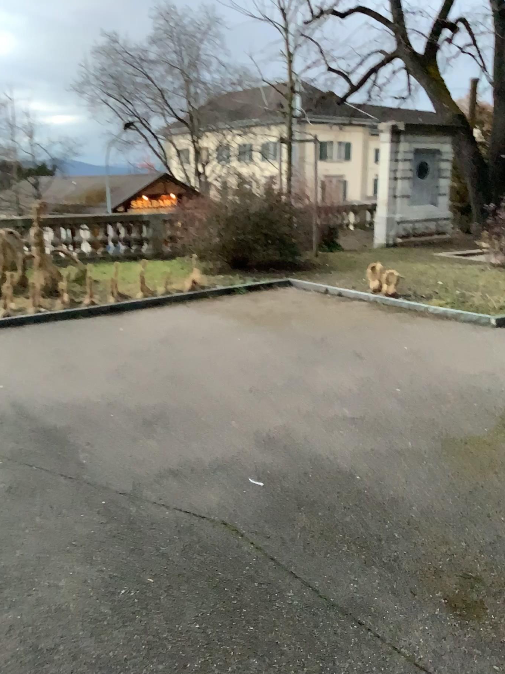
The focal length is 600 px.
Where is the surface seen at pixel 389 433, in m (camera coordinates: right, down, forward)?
(0.82, 0.58, 3.59)

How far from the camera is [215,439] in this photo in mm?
3560

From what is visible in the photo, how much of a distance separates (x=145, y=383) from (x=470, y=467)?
2428mm

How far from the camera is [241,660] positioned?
1922 mm

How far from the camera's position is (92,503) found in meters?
2.85

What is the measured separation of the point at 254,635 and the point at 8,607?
905 mm

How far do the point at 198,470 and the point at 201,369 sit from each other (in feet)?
5.61

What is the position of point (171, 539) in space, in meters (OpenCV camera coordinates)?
(-0.35, 0.87, 2.56)

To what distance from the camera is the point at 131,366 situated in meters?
4.94

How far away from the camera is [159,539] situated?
2557 mm

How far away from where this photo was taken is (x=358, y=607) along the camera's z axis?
7.02 ft

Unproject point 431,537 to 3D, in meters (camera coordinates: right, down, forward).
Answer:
(0.76, 0.86, 2.55)

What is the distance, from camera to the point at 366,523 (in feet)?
8.74

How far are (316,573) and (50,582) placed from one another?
1.03m

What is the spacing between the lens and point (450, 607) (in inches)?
84.2

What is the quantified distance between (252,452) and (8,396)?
1990 millimetres

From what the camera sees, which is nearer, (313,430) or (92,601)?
(92,601)

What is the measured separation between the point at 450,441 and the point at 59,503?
2176mm

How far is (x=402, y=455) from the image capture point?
330 cm
